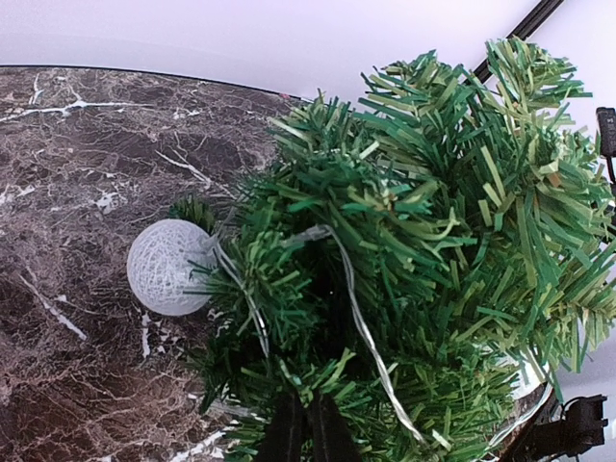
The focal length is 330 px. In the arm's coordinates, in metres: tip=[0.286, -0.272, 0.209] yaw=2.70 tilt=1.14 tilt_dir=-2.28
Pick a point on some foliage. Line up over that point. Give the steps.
Foliage: pixel (460, 199)
Where the gripper would land: (187, 426)
Error right in the picture ≈ 0.019 m
Error up in the picture ≈ 0.049 m
Picture right, in the arm's axes = (cos(yaw), sin(yaw)) = (cos(2.70), sin(2.70)) = (-0.904, 0.427)
Picture up, in the arm's axes = (-sin(yaw), cos(yaw)) = (-0.427, -0.904)
Move = error right × picture right + error up × picture up = 0.019 × (-0.904, 0.427) + 0.049 × (-0.427, -0.904) = (-0.038, -0.036) m
New position = tip + move = (0.286, -0.272) + (-0.038, -0.036) = (0.248, -0.308) m
Distance to move = √((-0.038)² + (-0.036)²) = 0.052 m
Lined up already (within 0.02 m)? 0.052 ≥ 0.02, so no
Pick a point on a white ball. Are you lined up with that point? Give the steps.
White ball: pixel (159, 269)
Where the gripper would land: (187, 426)
Error right in the picture ≈ -0.051 m
Error up in the picture ≈ 0.060 m
Picture right, in the arm's axes = (cos(yaw), sin(yaw)) = (cos(2.70), sin(2.70)) = (-0.904, 0.427)
Picture up, in the arm's axes = (-sin(yaw), cos(yaw)) = (-0.427, -0.904)
Move = error right × picture right + error up × picture up = -0.051 × (-0.904, 0.427) + 0.060 × (-0.427, -0.904) = (0.020, -0.076) m
New position = tip + move = (0.286, -0.272) + (0.020, -0.076) = (0.306, -0.348) m
Distance to move = √(0.020² + (-0.076)²) = 0.079 m
Lined up (within 0.02 m)? 0.079 ≥ 0.02, so no
